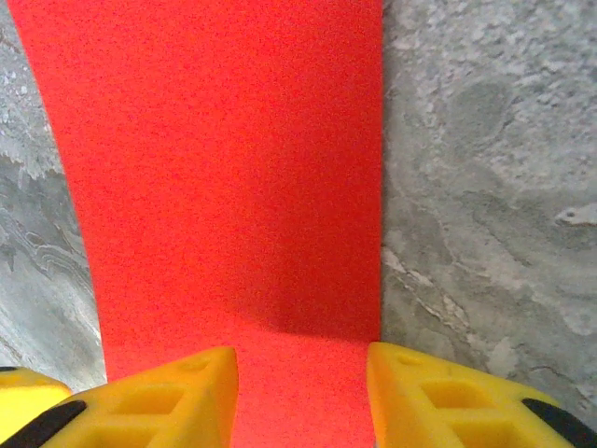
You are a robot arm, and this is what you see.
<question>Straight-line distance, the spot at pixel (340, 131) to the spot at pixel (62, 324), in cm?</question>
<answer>18.1 cm</answer>
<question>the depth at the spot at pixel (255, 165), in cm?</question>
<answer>9.0 cm</answer>
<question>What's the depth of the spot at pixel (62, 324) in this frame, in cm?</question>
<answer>18.3 cm</answer>
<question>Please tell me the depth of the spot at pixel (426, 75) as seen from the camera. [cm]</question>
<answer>7.0 cm</answer>
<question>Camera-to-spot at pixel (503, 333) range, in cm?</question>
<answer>7.7 cm</answer>
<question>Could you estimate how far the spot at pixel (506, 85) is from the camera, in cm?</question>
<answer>6.5 cm</answer>
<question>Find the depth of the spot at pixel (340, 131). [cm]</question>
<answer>7.8 cm</answer>
